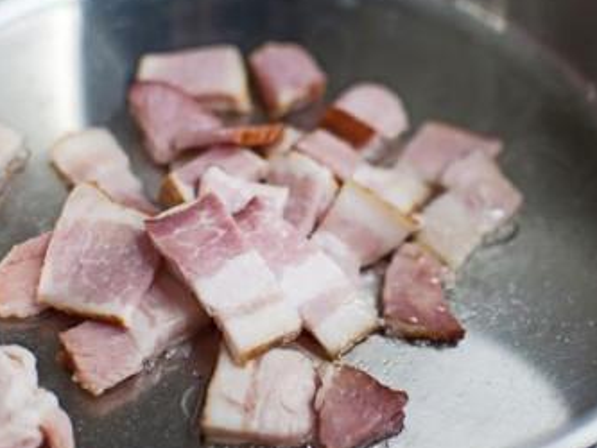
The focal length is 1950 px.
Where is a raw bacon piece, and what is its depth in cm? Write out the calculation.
Position in the image: (226, 276)
Edges: (174, 208), (276, 343)
Span in the image = sqrt((276 - 174)^2 + (343 - 208)^2) = 169 px
Real span: about 3.4 cm
Depth = focal length * real span / span in the image = 1950 * 3.4 / 169 = 39.2 cm
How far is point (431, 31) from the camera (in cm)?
47.7
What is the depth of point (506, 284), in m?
0.414
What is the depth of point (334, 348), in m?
0.393
